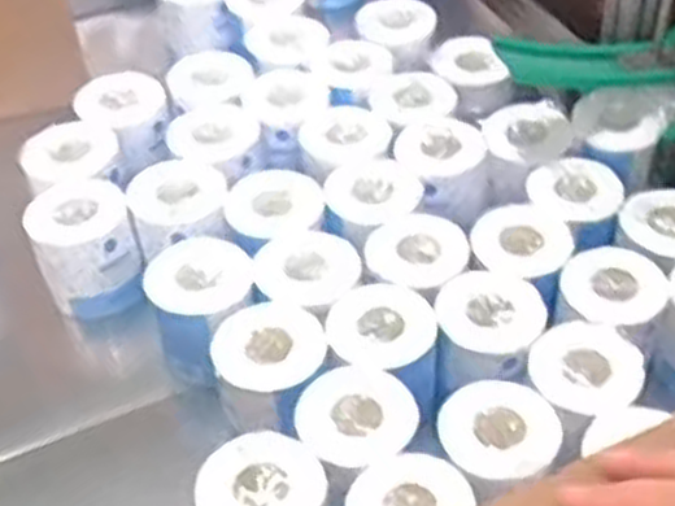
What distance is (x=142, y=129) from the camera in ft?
3.956

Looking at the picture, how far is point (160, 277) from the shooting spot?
39.34 inches

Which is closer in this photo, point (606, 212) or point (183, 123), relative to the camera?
point (606, 212)

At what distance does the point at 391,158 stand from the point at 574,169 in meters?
0.194

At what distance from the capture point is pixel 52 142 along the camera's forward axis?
114.8 cm

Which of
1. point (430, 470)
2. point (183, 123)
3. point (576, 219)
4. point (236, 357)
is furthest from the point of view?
point (183, 123)

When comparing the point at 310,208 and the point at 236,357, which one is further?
the point at 310,208

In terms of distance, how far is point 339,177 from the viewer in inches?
42.96

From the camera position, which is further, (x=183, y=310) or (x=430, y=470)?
(x=183, y=310)

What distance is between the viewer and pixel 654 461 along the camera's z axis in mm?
412

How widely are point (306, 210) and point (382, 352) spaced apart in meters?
0.207

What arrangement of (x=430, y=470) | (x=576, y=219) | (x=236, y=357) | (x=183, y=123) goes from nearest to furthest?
1. (x=430, y=470)
2. (x=236, y=357)
3. (x=576, y=219)
4. (x=183, y=123)

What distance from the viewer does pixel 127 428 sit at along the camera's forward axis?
936 millimetres

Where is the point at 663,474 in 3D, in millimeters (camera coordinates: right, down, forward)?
(130, 88, 402)

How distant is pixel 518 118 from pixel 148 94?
42.6 centimetres

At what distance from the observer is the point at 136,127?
120.7cm

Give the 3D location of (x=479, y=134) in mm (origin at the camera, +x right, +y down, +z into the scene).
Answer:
(155, -130, 1133)

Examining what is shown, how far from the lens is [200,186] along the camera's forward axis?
1089 mm

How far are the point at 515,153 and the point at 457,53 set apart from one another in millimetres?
183

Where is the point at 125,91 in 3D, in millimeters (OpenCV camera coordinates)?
(-243, -186, 1237)

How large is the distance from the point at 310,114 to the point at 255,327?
0.324 meters

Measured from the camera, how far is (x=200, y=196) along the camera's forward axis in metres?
1.078

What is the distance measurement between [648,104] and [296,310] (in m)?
0.462
